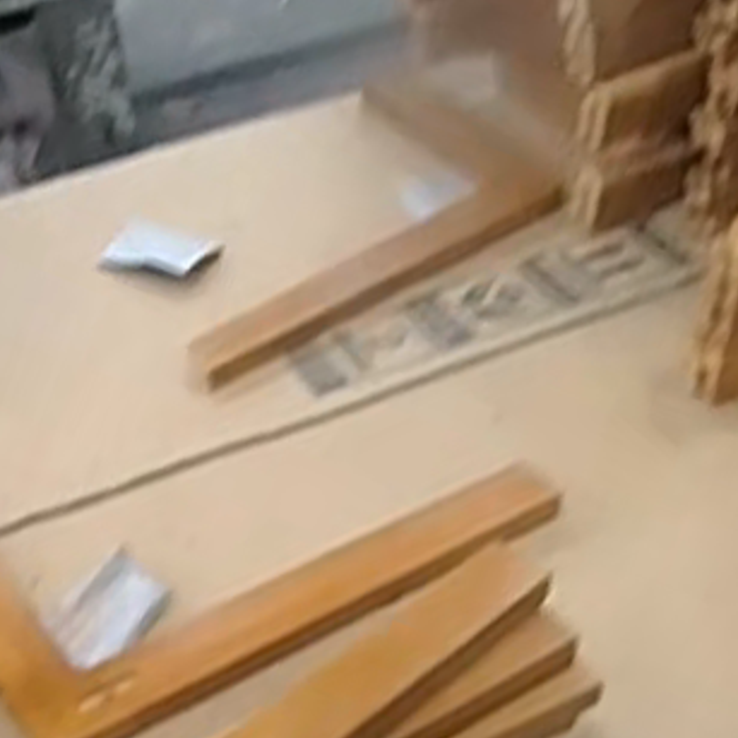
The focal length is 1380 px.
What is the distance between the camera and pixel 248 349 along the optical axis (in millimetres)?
1254

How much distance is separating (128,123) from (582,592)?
1.511 metres

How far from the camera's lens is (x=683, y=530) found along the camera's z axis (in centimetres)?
110.9

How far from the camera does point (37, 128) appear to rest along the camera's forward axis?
2.318 m

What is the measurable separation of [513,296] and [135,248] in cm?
37.5

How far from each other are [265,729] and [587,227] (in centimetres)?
72.4

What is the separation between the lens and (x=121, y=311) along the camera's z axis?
133.9cm

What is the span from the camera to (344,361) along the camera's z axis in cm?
127.0

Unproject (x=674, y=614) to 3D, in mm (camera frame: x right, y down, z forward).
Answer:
(229, 185, 1038)

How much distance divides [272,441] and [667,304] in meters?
0.409

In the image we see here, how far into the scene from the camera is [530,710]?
0.880 m

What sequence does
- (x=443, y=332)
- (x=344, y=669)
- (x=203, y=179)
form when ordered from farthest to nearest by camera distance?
1. (x=203, y=179)
2. (x=443, y=332)
3. (x=344, y=669)

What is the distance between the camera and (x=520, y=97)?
1.551 m

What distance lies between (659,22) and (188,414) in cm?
55.6

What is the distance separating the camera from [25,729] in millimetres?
949

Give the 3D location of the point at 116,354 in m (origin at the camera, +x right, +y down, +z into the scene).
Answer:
(-0.239, -0.014, 1.298)

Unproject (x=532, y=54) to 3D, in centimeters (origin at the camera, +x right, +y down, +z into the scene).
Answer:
(17.5, -33.7, 152.5)

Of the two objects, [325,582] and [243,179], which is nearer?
[325,582]

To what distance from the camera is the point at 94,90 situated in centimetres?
229.7

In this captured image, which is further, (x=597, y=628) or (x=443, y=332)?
(x=443, y=332)

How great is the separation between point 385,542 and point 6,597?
0.977 ft

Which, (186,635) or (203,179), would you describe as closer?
(186,635)

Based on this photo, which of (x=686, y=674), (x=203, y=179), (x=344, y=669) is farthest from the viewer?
(x=203, y=179)
